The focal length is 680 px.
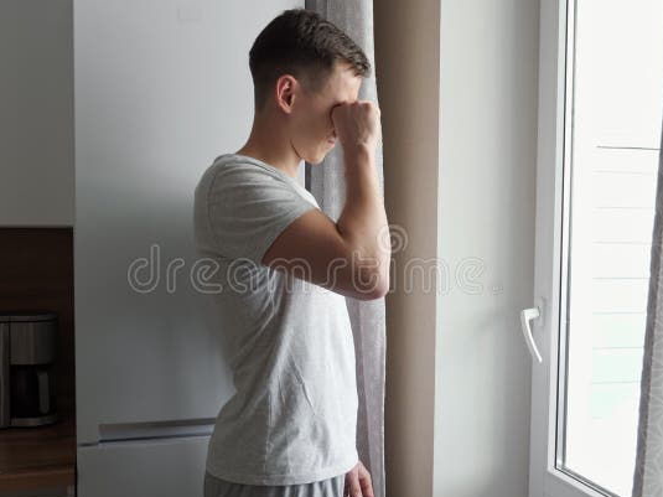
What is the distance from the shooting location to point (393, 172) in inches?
66.0

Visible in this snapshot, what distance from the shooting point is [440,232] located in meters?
1.47

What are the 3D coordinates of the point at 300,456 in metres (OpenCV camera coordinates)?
(-0.05, 0.33, 1.08)

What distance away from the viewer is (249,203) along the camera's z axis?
3.37 ft

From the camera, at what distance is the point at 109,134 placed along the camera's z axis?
4.35 feet

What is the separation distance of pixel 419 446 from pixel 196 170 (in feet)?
2.59

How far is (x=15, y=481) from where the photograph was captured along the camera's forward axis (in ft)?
4.23

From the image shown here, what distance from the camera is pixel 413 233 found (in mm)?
1576

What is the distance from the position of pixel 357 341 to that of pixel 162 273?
0.46 meters

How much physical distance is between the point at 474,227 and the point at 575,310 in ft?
0.90

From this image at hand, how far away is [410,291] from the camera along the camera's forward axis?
1587 mm

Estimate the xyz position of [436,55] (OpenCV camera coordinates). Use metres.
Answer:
(0.23, -0.42, 1.47)

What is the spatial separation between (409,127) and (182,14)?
571 mm

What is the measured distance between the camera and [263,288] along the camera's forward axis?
109cm

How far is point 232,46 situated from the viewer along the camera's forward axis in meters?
1.40

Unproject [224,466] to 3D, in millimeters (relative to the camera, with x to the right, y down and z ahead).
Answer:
(-175, 357, 1097)

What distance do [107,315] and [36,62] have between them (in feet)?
2.04

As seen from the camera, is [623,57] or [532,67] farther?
[532,67]

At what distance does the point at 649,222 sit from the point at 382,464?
2.44 ft

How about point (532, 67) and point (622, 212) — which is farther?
point (532, 67)
